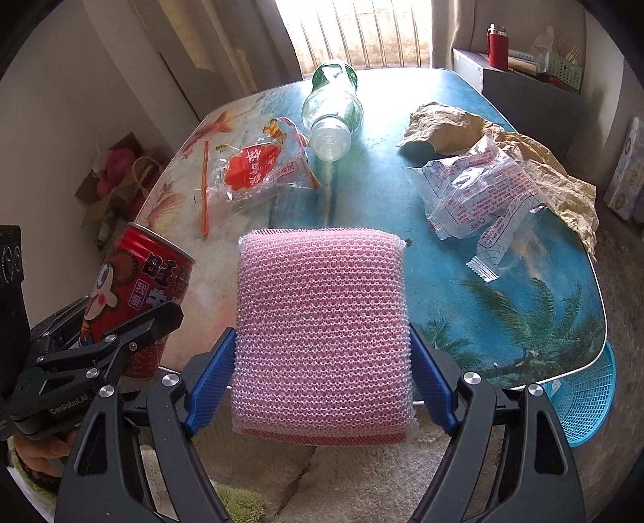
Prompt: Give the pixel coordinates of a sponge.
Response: (322, 329)

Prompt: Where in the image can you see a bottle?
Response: (333, 108)

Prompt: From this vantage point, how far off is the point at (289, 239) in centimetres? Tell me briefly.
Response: Its depth is about 12.1 centimetres.

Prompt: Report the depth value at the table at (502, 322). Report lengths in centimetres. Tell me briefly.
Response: Depth: 13.8 centimetres.

